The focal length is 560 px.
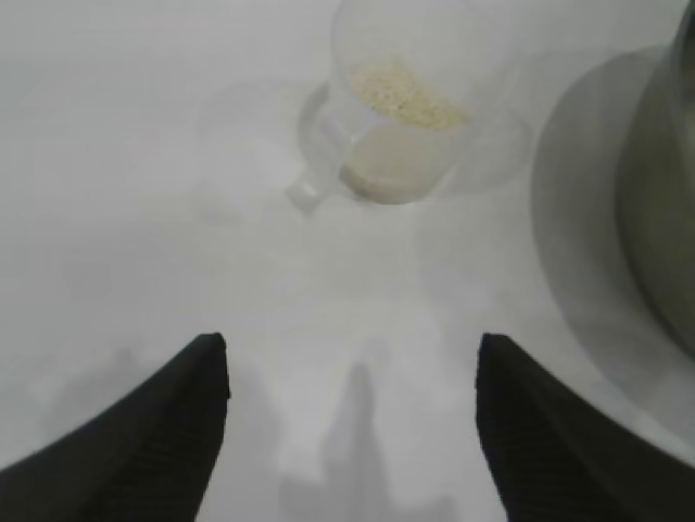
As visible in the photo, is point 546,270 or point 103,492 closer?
point 103,492

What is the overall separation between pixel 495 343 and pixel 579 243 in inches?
6.99

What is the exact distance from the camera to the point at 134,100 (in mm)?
263

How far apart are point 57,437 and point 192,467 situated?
142 millimetres

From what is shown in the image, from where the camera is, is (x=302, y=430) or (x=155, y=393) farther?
(x=302, y=430)

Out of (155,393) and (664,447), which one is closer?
(155,393)

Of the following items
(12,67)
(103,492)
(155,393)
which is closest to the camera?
(103,492)

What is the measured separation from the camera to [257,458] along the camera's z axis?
21.8cm

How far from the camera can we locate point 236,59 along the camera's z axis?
27.8 centimetres

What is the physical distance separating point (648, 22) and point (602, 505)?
1.085 feet

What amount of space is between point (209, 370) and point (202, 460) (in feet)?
0.055

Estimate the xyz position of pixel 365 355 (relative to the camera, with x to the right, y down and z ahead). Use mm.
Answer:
(5, 46, 239)

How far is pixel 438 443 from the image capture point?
0.230 meters

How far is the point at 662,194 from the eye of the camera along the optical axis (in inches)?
8.06

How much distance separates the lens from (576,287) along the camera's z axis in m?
0.264

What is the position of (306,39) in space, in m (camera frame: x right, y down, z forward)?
(-0.024, -0.106, 0.288)

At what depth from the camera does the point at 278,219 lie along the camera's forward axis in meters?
0.254

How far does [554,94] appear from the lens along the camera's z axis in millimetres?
298

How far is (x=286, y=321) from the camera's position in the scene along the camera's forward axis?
0.784 feet

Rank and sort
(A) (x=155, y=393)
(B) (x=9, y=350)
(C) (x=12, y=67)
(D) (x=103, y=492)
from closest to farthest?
(D) (x=103, y=492), (A) (x=155, y=393), (B) (x=9, y=350), (C) (x=12, y=67)

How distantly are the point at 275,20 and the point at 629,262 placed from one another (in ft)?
0.689

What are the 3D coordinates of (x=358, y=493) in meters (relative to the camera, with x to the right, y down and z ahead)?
(0.002, 0.096, 0.219)

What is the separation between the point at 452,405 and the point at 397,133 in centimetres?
11.6
